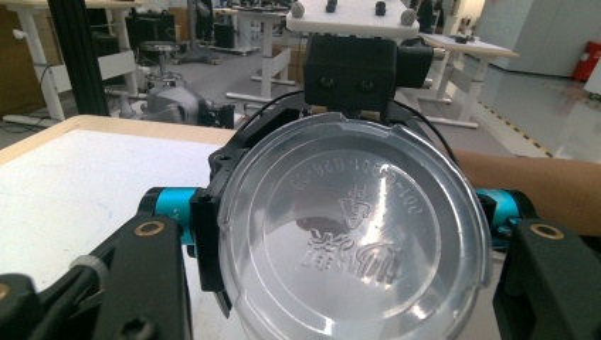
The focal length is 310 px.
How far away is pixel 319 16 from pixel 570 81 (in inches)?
289.83

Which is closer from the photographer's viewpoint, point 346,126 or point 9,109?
point 346,126

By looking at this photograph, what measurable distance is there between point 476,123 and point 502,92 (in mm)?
1658

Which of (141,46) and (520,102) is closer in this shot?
(141,46)

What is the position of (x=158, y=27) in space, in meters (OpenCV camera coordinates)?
(-1.645, -1.644, 3.521)

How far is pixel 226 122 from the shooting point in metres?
2.11

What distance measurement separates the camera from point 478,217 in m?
0.08

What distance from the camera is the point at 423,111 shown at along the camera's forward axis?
10.454 feet

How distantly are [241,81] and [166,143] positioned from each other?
303.6 cm

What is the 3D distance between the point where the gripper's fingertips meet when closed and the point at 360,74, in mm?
67

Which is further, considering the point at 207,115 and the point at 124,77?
the point at 124,77

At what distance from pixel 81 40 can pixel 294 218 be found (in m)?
1.42

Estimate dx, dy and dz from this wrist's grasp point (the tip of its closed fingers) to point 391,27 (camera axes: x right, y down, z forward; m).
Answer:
(0.030, -0.069, 0.019)

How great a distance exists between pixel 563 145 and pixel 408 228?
3.41 metres

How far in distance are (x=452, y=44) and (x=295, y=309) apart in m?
3.21

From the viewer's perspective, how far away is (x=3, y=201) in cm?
35.4

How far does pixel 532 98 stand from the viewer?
4107 mm

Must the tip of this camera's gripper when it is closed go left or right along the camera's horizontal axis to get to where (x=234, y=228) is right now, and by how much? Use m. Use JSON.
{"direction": "left", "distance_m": 0.027}

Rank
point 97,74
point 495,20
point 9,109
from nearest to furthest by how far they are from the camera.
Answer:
1. point 97,74
2. point 9,109
3. point 495,20

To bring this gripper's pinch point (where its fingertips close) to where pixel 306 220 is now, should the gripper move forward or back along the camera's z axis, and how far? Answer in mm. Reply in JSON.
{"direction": "back", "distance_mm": 31}

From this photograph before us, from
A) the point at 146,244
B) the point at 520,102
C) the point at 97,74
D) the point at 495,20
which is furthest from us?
the point at 495,20

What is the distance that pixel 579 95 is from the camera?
452.4 centimetres

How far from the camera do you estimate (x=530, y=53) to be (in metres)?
4.64

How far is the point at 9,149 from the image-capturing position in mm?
505

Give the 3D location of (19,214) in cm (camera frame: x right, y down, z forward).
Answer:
(-31.2, 4.9, 33.8)

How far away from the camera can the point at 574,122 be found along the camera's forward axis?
3.29 metres

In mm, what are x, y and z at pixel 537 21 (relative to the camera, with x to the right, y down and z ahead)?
(3446, -2156, 4437)
